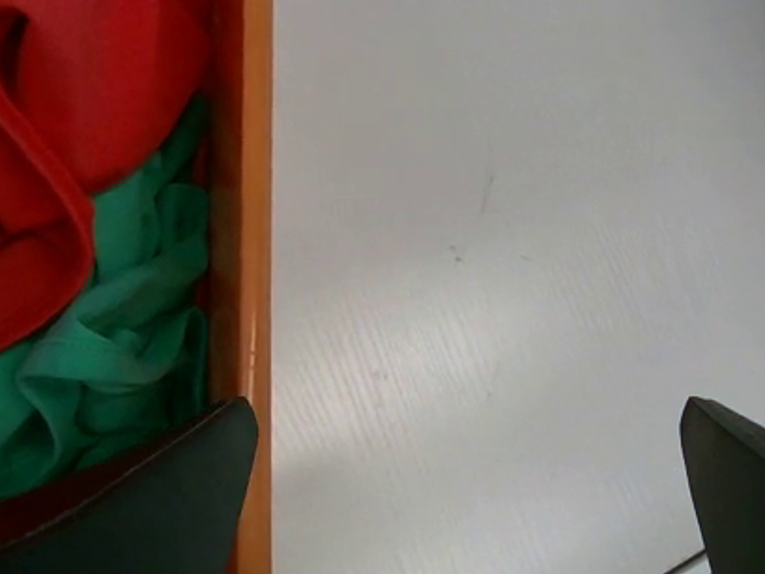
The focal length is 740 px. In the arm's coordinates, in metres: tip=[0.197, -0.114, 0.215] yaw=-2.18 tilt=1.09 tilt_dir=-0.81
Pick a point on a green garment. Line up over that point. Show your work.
Green garment: at (109, 374)
Where the gripper would land: (315, 435)
Gap right in the image ~ -0.075 m
Gap up in the image ~ 0.013 m
Image right, in the arm's axes = (cos(yaw), sin(yaw)) = (cos(-2.18), sin(-2.18)) = (-0.572, -0.820)
Image up, in the arm's axes = (-sin(yaw), cos(yaw)) = (0.820, -0.572)
Move = gap right * image right + gap up * image up = -0.075 * (-0.572, -0.820) + 0.013 * (0.820, -0.572) = (0.054, 0.054) m
Goal = tip + move = (0.197, -0.114) + (0.054, 0.054) = (0.251, -0.060) m
Distance to move = sqrt(0.054**2 + 0.054**2) = 0.076 m
Lined up before the move (within 0.02 m)? 0.076 >= 0.02, so no
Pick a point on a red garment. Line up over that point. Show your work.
Red garment: at (40, 45)
Where the gripper would land: (315, 435)
Gap right in the image ~ -0.090 m
Gap up in the image ~ 0.086 m
Image right, in the arm's axes = (cos(yaw), sin(yaw)) = (cos(-2.18), sin(-2.18)) = (-0.572, -0.820)
Image up, in the arm's axes = (-sin(yaw), cos(yaw)) = (0.820, -0.572)
Move = gap right * image right + gap up * image up = -0.090 * (-0.572, -0.820) + 0.086 * (0.820, -0.572) = (0.122, 0.025) m
Goal = tip + move = (0.197, -0.114) + (0.122, 0.025) = (0.319, -0.089) m
Distance to move = sqrt(0.122**2 + 0.025**2) = 0.125 m
Lined up before the move (within 0.02 m)? 0.125 >= 0.02, so no
